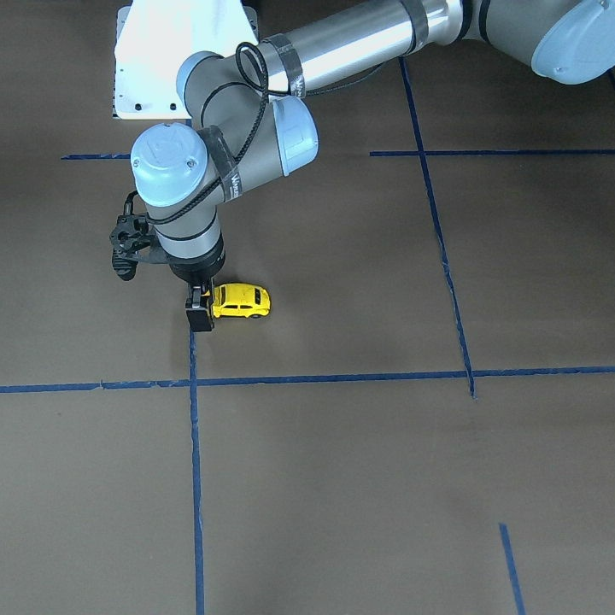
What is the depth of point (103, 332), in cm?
86.2
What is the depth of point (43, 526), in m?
0.75
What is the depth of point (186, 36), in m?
0.94
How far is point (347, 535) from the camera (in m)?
0.76
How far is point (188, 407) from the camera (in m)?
0.82
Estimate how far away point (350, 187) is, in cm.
98.2
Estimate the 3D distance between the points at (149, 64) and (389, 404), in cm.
72.0
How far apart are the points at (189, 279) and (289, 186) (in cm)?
32.3
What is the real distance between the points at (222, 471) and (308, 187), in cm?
48.0
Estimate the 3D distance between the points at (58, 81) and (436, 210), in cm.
69.6
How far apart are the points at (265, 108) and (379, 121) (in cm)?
51.0
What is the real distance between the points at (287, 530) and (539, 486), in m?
0.35
